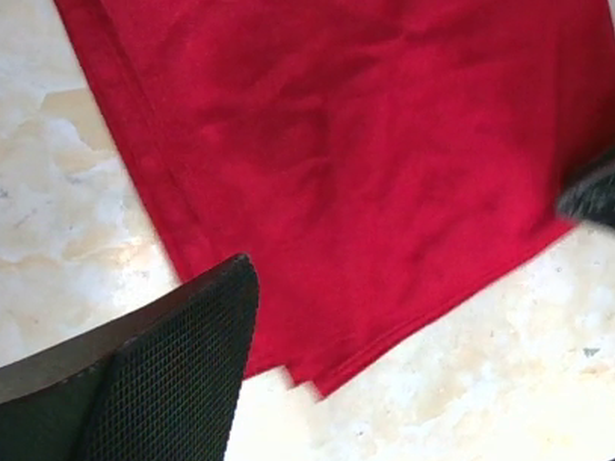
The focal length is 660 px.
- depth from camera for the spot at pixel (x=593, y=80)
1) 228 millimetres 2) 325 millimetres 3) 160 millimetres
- 2
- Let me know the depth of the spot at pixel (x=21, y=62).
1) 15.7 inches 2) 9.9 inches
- 2
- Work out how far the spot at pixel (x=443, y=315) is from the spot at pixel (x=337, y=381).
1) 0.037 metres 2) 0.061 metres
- 2
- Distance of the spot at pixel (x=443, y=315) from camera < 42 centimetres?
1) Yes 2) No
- 1
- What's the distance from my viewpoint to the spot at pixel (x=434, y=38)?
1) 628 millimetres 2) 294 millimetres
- 2
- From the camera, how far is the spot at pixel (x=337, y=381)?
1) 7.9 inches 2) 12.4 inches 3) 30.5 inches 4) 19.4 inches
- 2
